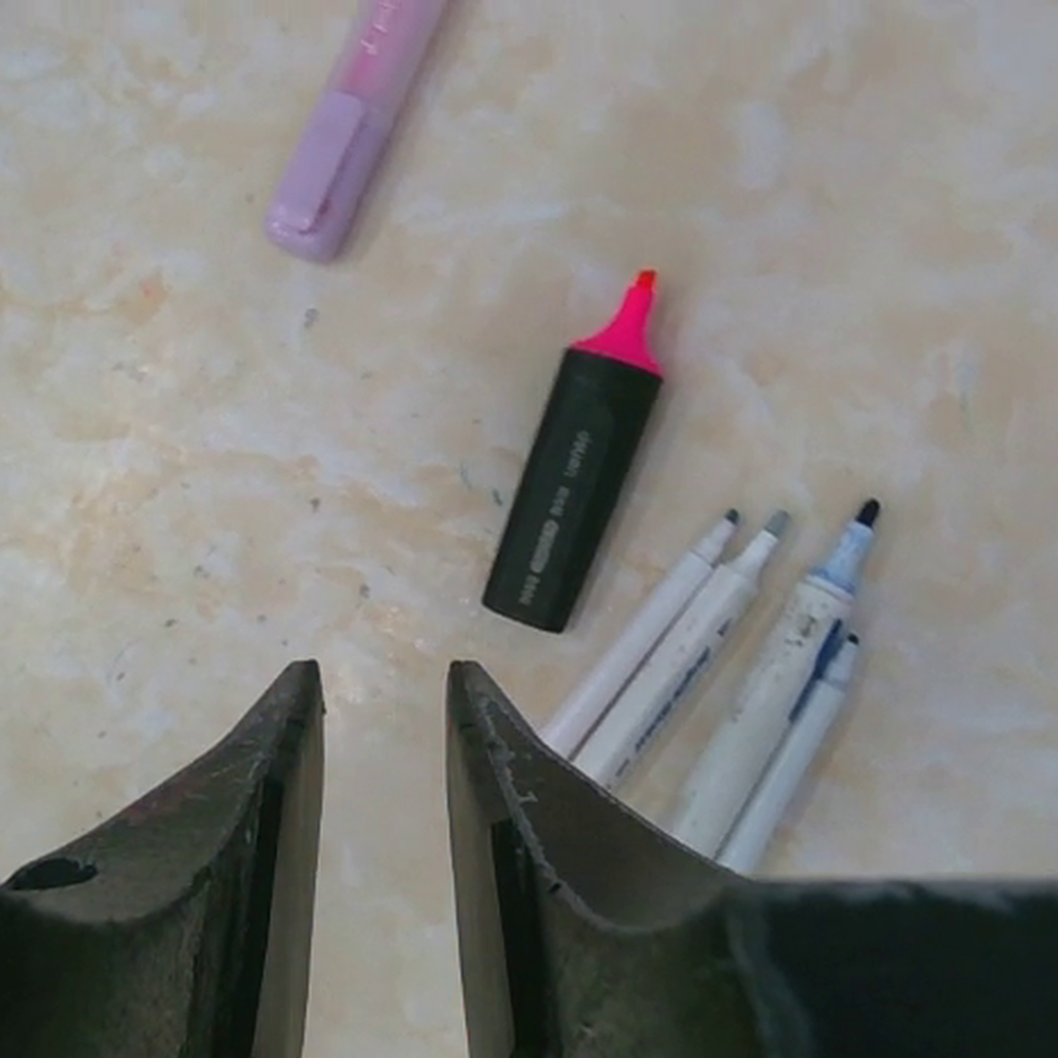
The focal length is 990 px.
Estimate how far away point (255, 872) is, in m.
0.085
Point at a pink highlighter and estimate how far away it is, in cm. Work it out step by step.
Location: (348, 130)
Opposite edges: (316, 104), (387, 135)
Size in pixels = sqrt((387 - 316)^2 + (135 - 104)^2) = 77 px
Physical size ≈ 2.2 cm
Distance = focal length * physical size / size in pixels = 990 * 2.2 / 77 = 28.3 cm
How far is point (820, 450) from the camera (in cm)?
25.8
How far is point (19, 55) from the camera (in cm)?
32.7
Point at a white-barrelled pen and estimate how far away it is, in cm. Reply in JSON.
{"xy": [600, 686], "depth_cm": 25.9}
